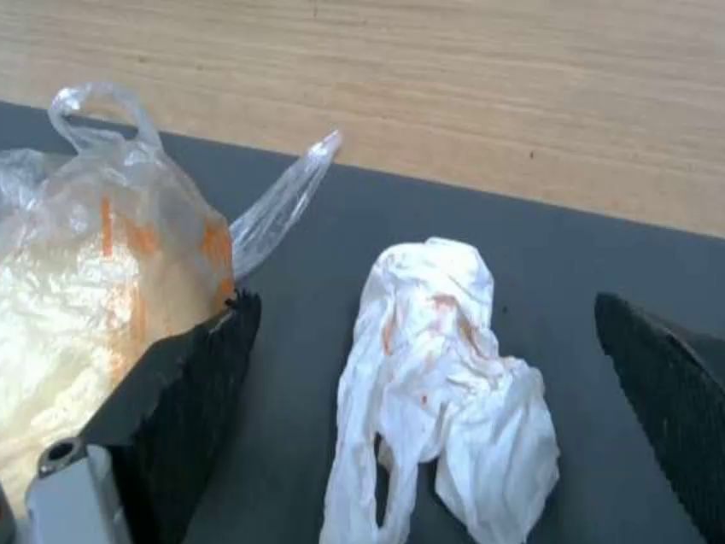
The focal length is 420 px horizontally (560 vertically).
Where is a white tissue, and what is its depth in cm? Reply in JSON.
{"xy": [426, 381], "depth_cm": 12.2}
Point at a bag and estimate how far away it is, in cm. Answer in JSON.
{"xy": [114, 257], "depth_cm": 10.8}
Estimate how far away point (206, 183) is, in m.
0.201
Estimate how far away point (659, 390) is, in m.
0.097
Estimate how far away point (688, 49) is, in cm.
28.4
